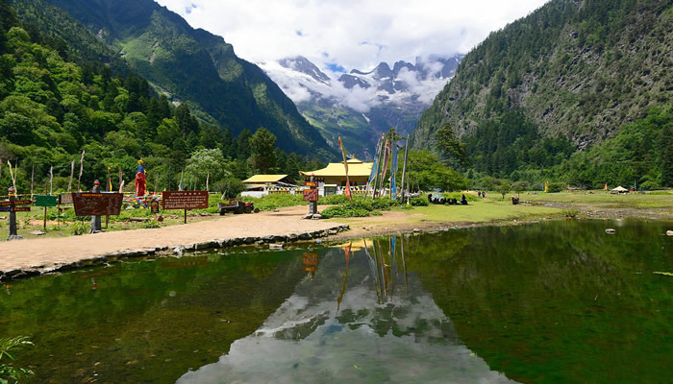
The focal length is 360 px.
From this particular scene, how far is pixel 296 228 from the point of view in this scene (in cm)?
2209

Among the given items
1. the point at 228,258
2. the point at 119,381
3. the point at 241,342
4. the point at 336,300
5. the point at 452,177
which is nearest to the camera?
the point at 119,381

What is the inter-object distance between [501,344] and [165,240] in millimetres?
15441

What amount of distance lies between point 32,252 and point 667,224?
38.5m

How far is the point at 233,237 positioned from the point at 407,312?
1165 cm

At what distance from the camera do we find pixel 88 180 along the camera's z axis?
60969mm

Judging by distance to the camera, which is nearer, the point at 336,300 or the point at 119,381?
the point at 119,381

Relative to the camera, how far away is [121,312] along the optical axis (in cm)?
848

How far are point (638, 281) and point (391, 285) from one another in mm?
7356

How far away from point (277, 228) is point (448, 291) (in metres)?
13.7

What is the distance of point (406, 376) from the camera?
18.3ft

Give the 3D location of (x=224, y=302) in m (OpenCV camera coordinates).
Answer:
(-2.85, 2.82, 9.27)

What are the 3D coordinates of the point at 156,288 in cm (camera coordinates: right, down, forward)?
(-517, 277, 1045)

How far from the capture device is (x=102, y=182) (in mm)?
63438

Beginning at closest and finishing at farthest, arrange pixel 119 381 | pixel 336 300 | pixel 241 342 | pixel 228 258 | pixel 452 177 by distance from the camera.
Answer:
pixel 119 381 < pixel 241 342 < pixel 336 300 < pixel 228 258 < pixel 452 177

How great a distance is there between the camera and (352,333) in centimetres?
734

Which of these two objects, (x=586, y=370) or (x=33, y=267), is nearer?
(x=586, y=370)

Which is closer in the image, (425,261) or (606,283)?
(606,283)

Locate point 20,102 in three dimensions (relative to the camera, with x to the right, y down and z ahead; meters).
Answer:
(-67.17, -19.12, 77.56)

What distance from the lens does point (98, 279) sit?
11.3m

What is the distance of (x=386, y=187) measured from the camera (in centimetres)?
6138

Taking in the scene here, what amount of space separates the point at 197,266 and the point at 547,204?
54711 millimetres

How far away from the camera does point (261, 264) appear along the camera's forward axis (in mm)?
13766
